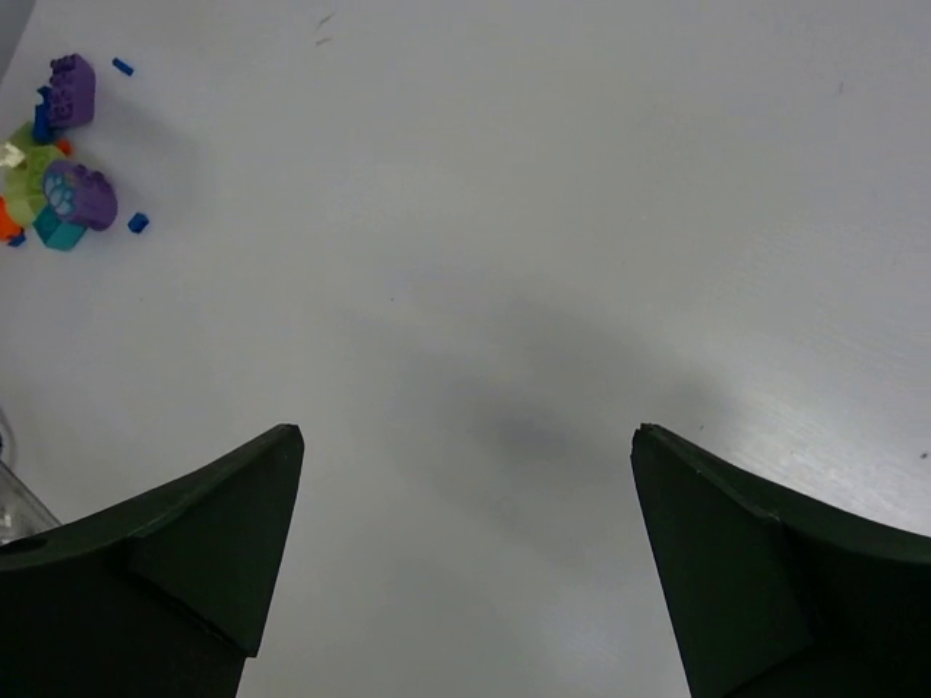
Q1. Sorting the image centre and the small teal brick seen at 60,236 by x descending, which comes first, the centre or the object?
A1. the centre

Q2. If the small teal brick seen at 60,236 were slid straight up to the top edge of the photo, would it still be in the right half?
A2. no

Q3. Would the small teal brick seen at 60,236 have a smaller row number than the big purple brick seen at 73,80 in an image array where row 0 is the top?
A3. no

